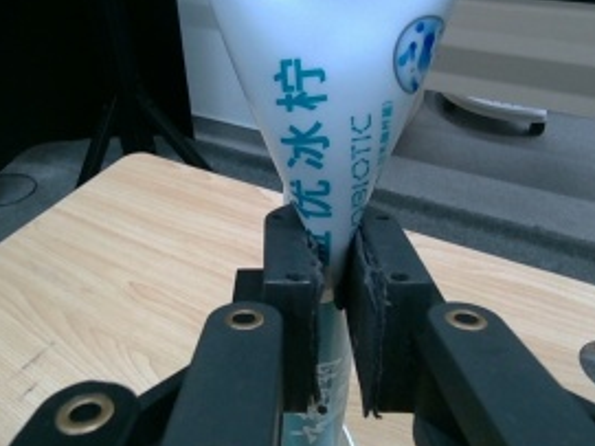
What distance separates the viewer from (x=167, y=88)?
153.6 centimetres

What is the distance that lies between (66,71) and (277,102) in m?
1.668

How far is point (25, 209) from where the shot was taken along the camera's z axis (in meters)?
1.520

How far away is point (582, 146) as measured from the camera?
1744mm

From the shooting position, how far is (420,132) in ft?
6.000

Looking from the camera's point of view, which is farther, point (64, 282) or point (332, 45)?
point (64, 282)

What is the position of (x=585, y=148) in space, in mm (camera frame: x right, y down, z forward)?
(1032, -269, 1727)

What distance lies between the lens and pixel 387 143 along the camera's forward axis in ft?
0.254

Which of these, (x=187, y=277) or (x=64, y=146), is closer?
(x=187, y=277)

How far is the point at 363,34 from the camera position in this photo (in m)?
0.064

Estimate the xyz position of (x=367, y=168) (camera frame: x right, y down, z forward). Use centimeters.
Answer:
(1.2, -0.9, 7.9)

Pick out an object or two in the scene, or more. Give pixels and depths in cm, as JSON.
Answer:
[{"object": "tube", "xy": [337, 91], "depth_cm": 6.8}]

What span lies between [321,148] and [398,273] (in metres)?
0.024

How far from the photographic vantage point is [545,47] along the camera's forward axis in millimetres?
1194

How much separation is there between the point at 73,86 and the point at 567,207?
1616mm

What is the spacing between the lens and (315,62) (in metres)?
0.065

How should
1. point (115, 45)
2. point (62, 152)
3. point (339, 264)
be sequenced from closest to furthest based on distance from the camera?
point (339, 264) → point (115, 45) → point (62, 152)

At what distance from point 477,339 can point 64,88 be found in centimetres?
169.8
